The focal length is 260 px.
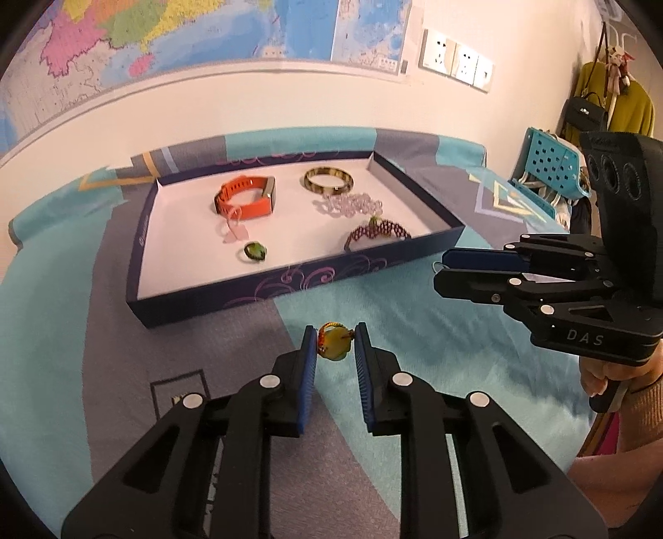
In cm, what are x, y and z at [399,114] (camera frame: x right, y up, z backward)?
(12.5, 28.9, -40.9)

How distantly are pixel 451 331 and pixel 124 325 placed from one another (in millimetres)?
252

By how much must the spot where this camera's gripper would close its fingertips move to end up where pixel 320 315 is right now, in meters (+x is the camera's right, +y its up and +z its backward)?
(-0.009, 0.001, -0.047)

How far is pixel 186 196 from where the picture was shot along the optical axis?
25.4cm

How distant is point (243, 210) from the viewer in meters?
0.226

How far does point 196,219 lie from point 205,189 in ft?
0.184

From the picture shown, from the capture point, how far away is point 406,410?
67 mm

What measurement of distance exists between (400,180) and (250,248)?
0.687 ft

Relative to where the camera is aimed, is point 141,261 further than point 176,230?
No

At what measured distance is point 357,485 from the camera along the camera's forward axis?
0.326 feet

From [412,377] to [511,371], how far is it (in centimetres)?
14.6

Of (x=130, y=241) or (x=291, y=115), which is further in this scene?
(x=291, y=115)

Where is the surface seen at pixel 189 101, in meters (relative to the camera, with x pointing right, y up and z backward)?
(-0.195, 0.224, -0.251)

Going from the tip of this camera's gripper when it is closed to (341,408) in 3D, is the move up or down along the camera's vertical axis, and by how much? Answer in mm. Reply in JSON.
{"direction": "down", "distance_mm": 48}

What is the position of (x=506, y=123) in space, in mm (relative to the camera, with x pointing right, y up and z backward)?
(514, 427, -536)

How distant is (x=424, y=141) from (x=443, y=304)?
39.8 cm

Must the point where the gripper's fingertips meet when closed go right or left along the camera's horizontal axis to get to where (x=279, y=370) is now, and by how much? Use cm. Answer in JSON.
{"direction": "left", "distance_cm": 2.0}

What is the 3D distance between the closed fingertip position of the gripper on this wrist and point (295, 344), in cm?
4.1

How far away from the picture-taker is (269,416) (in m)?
0.067

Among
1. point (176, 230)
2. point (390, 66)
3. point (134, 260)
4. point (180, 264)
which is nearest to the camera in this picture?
point (134, 260)

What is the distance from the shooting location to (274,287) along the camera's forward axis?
0.172 m

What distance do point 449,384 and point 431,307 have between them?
0.066 m

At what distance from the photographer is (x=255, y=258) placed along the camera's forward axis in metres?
0.199

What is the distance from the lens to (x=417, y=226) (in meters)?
0.270

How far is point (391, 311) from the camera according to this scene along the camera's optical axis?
0.187m

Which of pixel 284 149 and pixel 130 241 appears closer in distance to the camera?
pixel 130 241

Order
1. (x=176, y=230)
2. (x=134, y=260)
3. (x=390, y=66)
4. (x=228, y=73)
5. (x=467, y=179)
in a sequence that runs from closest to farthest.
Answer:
1. (x=134, y=260)
2. (x=176, y=230)
3. (x=228, y=73)
4. (x=390, y=66)
5. (x=467, y=179)
